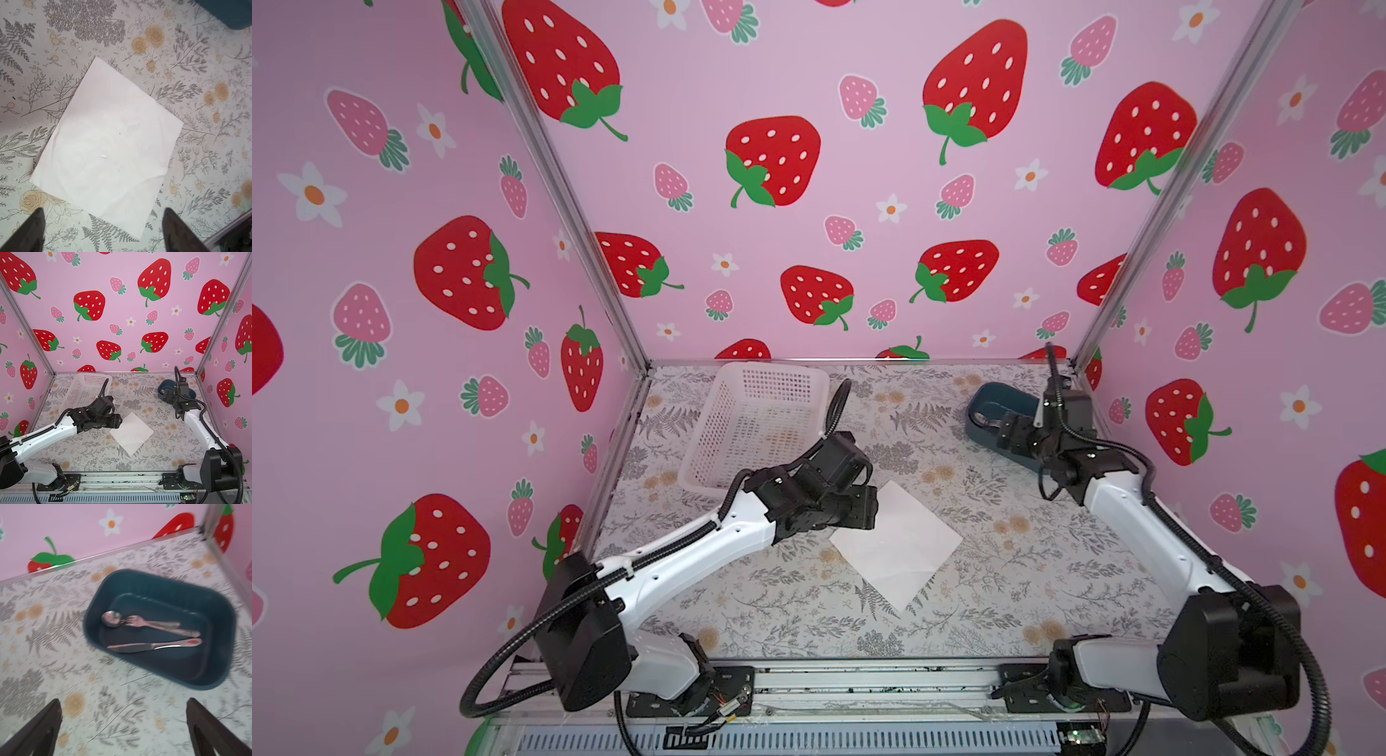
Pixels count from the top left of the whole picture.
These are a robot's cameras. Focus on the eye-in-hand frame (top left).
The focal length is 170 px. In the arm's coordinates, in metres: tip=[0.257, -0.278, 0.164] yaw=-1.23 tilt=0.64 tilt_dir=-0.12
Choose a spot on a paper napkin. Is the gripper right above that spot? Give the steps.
Paper napkin: at (110, 140)
Spot straight below the gripper: (68, 170)
Error right in the image ≈ 0.065 m
Error up in the image ≈ 0.039 m
Image right, in the arm's axes = (cos(yaw), sin(yaw)) = (cos(-1.23), sin(-1.23)) = (0.334, -0.942)
Image up, in the arm's axes = (-sin(yaw), cos(yaw)) = (0.942, 0.334)
Move = error right · image right + error up · image up = 0.065 · (0.334, -0.942) + 0.039 · (0.942, 0.334) = (0.058, -0.048) m
Target = tip + move = (0.257, -0.278) + (0.058, -0.048) = (0.315, -0.326) m
Length of the move = √(0.058² + (-0.048)²) = 0.075 m
Lined up (within 0.02 m)? 0.075 ≥ 0.02, so no
